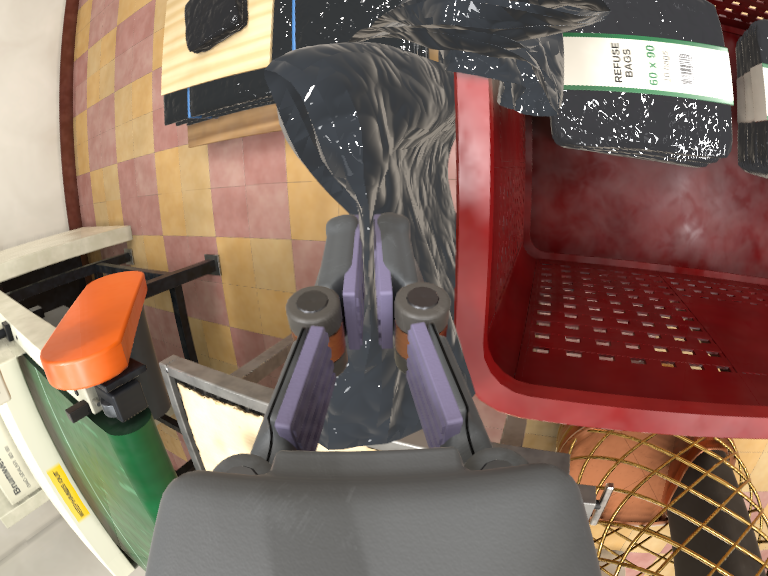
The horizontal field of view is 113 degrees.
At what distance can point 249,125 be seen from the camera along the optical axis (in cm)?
111.5

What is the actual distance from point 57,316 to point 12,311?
19.0 cm

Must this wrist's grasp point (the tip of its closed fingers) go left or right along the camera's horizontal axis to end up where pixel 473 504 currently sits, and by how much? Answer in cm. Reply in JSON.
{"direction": "right", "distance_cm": 1.8}

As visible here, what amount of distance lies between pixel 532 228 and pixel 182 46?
1.184 meters

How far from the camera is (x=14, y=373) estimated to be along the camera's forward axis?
638 millimetres

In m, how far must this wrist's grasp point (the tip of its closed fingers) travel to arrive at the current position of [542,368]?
0.167

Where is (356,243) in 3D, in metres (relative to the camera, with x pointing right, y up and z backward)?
(-0.009, 0.014, -0.124)

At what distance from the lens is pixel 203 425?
538 millimetres

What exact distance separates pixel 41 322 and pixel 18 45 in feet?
7.050

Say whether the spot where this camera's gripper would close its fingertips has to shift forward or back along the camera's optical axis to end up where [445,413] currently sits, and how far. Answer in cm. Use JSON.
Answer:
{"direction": "back", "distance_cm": 5.9}

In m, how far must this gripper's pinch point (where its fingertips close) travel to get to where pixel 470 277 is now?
0.085

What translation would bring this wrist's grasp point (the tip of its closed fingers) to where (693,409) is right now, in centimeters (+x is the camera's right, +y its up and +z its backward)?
(19.0, -8.1, -3.6)

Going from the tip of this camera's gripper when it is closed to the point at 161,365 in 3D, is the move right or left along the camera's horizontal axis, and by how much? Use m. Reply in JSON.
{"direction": "left", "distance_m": 0.343}

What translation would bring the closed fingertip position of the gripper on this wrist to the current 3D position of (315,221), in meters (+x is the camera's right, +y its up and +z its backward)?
(-0.222, 0.212, -1.126)

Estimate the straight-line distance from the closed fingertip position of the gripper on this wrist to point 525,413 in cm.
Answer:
14.6

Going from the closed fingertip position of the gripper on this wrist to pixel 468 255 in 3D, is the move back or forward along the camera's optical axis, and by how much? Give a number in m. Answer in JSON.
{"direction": "forward", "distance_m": 0.065}

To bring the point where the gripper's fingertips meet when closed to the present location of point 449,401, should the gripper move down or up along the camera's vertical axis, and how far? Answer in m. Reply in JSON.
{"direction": "down", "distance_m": 0.033}

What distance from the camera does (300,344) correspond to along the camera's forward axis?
0.092 metres

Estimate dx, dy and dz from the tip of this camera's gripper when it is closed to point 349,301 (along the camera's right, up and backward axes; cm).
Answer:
(-0.4, -1.2, 2.9)

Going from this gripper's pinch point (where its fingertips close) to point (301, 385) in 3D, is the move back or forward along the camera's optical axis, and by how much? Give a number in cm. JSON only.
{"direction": "back", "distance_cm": 5.3}
